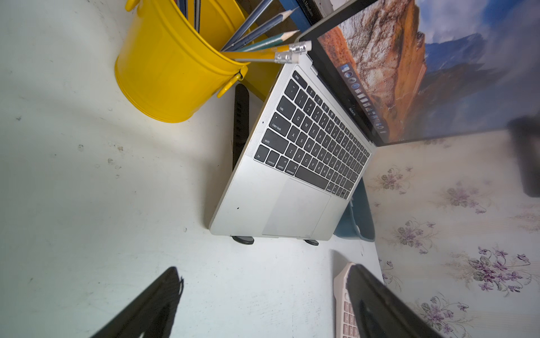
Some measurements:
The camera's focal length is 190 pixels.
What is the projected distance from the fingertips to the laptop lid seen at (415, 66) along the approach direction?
20.4 centimetres.

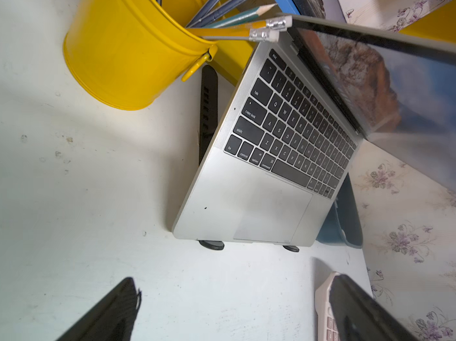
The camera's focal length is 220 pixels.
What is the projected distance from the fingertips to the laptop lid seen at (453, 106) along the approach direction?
6.5 centimetres.

